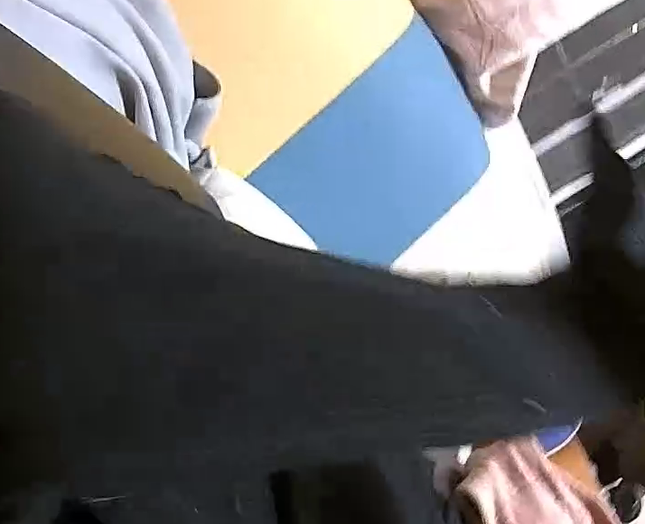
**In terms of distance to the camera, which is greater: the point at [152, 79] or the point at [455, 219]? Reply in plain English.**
The point at [455, 219] is the farther one.

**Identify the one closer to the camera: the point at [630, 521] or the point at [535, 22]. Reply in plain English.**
The point at [535, 22] is nearer the lens.

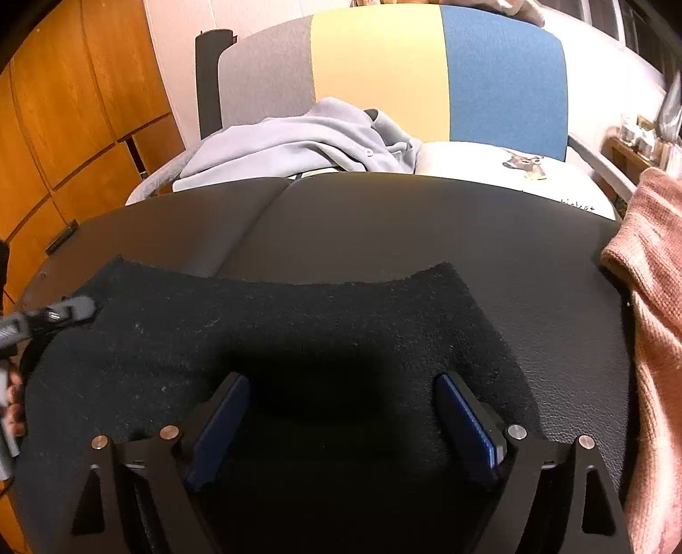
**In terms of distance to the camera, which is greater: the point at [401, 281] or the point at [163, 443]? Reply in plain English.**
The point at [401, 281] is the farther one.

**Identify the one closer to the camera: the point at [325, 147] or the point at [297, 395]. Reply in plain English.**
The point at [297, 395] is nearer the lens.

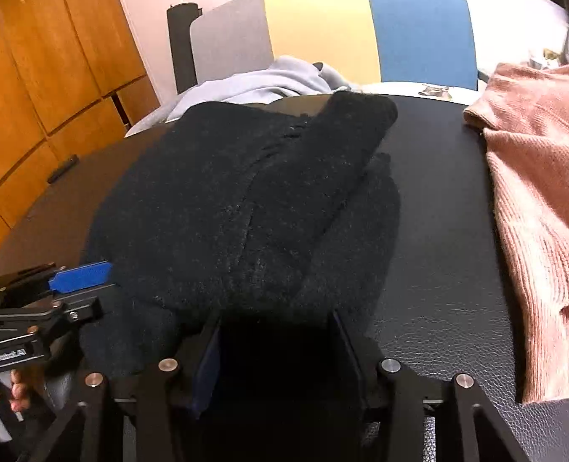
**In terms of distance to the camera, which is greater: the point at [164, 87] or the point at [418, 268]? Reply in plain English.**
The point at [164, 87] is the farther one.

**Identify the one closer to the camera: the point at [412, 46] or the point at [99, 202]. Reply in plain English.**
The point at [99, 202] is nearer the lens.

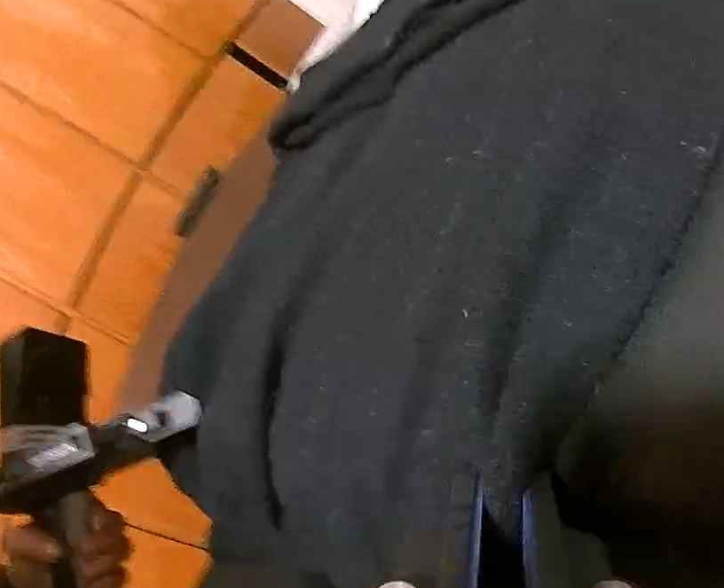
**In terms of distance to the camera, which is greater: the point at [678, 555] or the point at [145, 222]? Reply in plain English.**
The point at [145, 222] is the farther one.

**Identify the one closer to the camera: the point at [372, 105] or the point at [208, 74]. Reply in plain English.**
The point at [372, 105] is nearer the lens.

